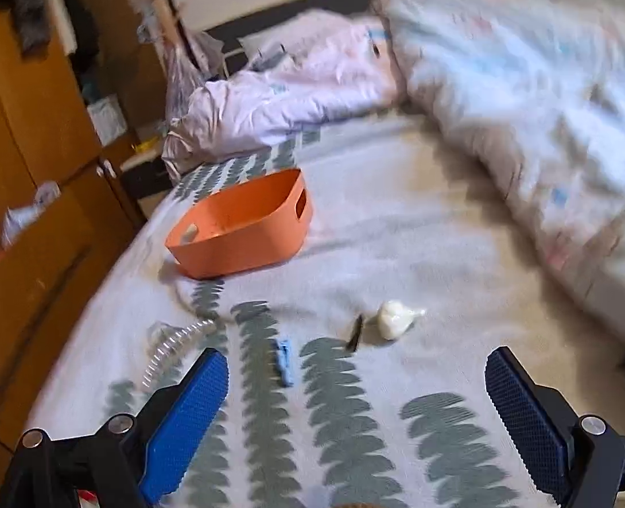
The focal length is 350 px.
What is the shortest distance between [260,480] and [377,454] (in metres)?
0.089

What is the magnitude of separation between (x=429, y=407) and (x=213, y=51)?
1.453 meters

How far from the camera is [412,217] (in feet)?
1.345

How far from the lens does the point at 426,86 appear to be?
0.678 metres

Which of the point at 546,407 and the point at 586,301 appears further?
the point at 586,301

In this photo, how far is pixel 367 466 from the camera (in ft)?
0.647

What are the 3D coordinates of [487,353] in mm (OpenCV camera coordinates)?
(134, 78, 244)

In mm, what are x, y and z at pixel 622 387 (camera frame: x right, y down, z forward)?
(228, 103, 176)

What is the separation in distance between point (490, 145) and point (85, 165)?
1569 millimetres

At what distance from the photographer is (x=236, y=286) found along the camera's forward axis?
435 mm

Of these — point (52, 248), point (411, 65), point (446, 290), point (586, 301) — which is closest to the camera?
point (586, 301)

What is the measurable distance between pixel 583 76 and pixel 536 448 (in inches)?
34.89

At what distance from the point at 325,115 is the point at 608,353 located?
77.6cm

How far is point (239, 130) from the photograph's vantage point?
81.9 centimetres

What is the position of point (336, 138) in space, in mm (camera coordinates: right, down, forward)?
(46, -242, 717)

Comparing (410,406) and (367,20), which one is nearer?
(410,406)

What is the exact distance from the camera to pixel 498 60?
74.2 cm

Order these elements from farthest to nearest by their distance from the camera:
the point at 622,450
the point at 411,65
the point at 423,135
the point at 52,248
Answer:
the point at 52,248
the point at 411,65
the point at 423,135
the point at 622,450

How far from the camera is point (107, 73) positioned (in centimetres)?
148.6

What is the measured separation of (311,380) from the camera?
0.277 m

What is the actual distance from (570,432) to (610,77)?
0.813m

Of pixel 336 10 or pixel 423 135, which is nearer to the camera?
pixel 423 135

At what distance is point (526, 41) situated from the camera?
753 mm
